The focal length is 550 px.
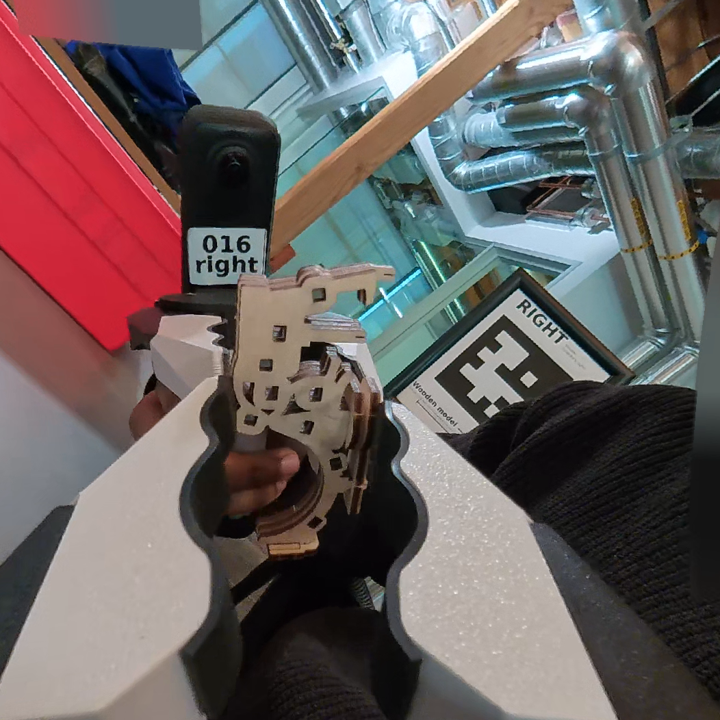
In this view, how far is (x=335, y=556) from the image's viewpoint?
1.279ft

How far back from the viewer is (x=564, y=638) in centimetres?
7.0

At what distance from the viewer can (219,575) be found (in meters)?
0.076

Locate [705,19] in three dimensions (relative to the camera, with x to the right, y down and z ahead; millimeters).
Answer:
(1703, -1638, 3237)

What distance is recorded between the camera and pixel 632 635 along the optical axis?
0.232ft

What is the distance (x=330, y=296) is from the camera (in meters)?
0.140

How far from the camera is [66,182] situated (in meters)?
0.377

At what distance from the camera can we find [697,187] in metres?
3.191

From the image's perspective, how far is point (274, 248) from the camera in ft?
9.725

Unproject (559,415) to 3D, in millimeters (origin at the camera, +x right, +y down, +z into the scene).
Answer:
(138, 43, 395)

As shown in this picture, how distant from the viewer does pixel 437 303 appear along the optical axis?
430.7cm
